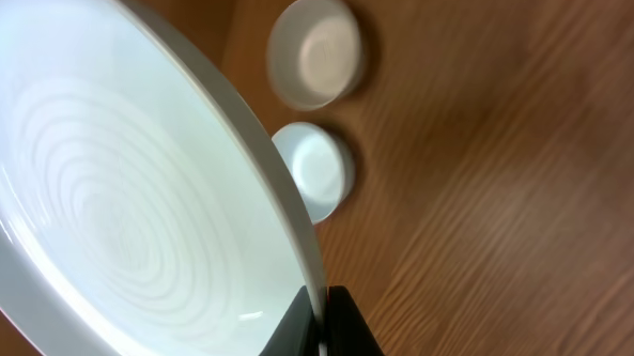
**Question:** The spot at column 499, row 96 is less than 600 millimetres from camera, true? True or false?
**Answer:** True.

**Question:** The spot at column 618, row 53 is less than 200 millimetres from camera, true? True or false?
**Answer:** False.

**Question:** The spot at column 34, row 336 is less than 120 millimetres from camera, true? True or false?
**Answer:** False.

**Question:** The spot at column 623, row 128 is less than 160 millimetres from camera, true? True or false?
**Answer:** False.

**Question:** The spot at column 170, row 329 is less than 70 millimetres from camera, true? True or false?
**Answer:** False.

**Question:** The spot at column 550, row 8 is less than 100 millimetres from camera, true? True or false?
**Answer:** False.

